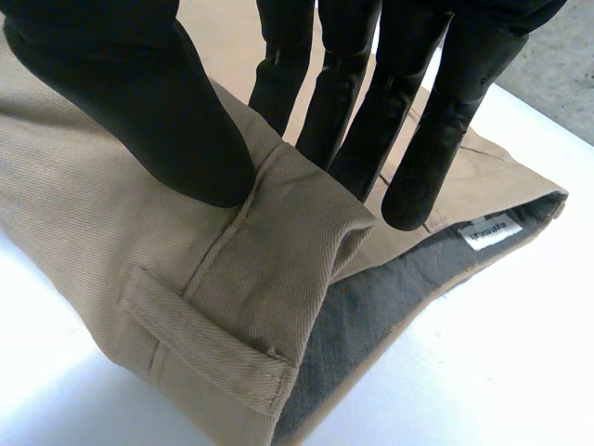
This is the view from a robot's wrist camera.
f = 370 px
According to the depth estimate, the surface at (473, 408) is 5.9 inches from the camera.
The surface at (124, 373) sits 4.7 inches from the camera.
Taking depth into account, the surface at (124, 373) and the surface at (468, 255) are 7.4 inches apart.
